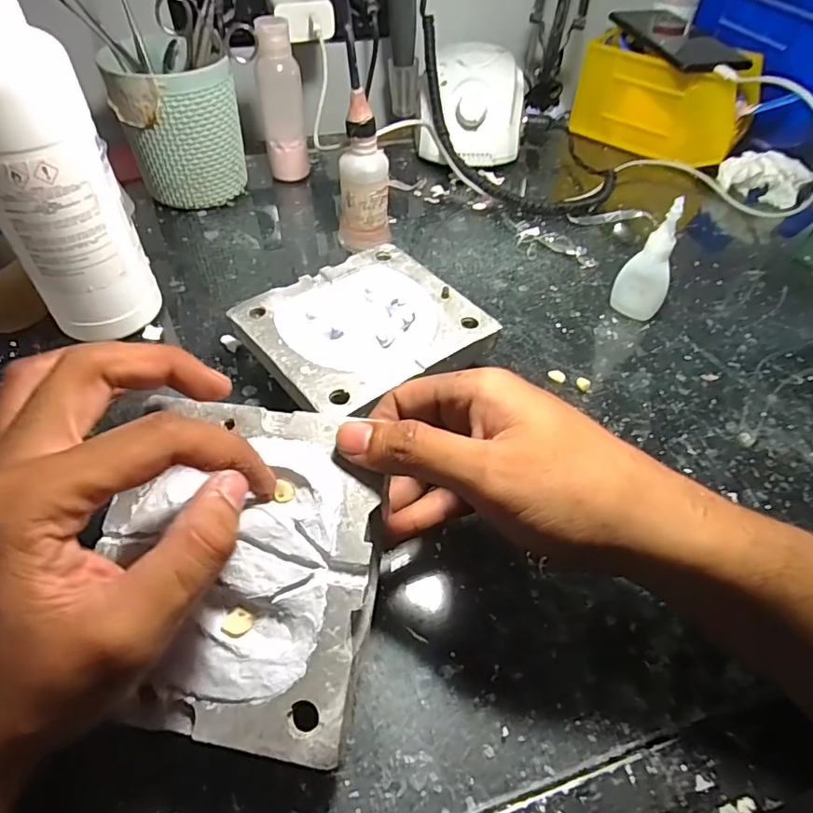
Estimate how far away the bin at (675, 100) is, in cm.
56.1
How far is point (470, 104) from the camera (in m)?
0.501
